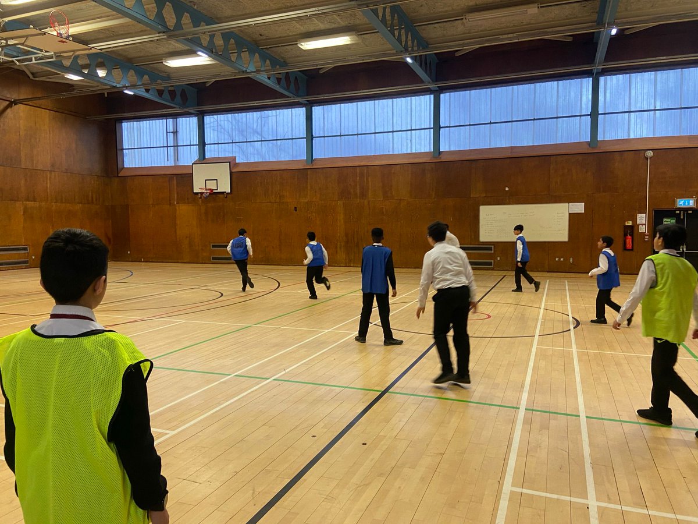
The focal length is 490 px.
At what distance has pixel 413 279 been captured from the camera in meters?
15.9

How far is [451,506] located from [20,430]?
7.79 feet

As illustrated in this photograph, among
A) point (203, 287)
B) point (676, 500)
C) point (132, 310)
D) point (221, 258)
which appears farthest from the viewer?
point (221, 258)

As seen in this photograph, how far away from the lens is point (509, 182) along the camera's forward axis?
667 inches

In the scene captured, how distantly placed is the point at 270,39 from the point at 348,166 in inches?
218

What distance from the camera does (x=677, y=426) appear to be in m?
4.11

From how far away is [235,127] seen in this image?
2067cm

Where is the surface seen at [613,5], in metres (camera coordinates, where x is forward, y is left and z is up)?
(10.85, -5.90, 5.71)

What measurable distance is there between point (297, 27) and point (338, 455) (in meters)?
13.3

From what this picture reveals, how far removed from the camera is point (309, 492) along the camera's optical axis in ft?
10.1

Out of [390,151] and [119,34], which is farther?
[390,151]

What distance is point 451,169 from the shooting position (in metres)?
17.5

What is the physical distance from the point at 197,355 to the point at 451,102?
14.3 metres

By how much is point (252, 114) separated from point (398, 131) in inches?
249

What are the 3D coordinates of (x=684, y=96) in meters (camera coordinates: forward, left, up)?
(14.98, -10.31, 5.07)

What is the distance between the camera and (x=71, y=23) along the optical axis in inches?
522

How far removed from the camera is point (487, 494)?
3.04 meters

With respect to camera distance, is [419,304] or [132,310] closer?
[419,304]

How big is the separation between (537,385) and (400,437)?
2.09 m

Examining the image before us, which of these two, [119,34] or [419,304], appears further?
[119,34]

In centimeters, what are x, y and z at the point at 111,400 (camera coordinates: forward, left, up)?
(134, 65, -38)

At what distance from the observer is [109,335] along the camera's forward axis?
138 cm

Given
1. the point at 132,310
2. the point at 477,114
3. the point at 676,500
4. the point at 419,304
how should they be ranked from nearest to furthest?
the point at 676,500, the point at 419,304, the point at 132,310, the point at 477,114
